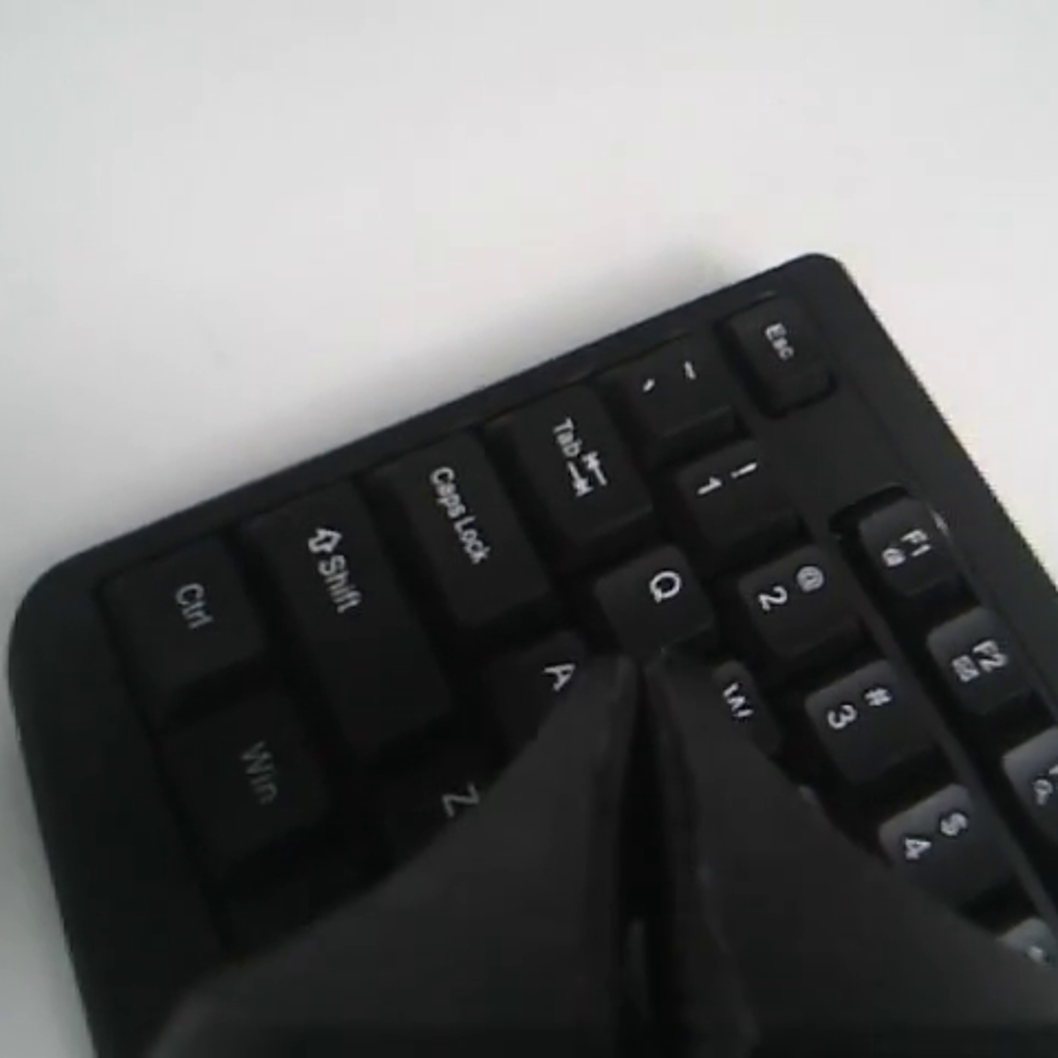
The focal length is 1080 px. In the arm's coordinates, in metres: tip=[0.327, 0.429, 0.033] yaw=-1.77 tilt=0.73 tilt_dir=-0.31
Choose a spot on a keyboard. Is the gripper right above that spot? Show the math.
Keyboard: pixel (289, 677)
Going straight down, the gripper lands at: (598, 823)
Offset right in the image ≈ -0.043 m
Offset up in the image ≈ 0.018 m
Image right, in the arm's axes = (cos(yaw), sin(yaw)) = (cos(-1.77), sin(-1.77)) = (-0.198, -0.980)
Image up, in the arm's axes = (-sin(yaw), cos(yaw)) = (0.980, -0.198)
Move = offset right × image right + offset up × image up = -0.043 × (-0.198, -0.980) + 0.018 × (0.980, -0.198) = (0.026, 0.039) m
Goal = tip + move = (0.327, 0.429) + (0.026, 0.039) = (0.353, 0.468) m
Length of the move = √(0.026² + 0.039²) = 0.047 m
Lined up (within 0.02 m)? 0.047 ≥ 0.02, so no
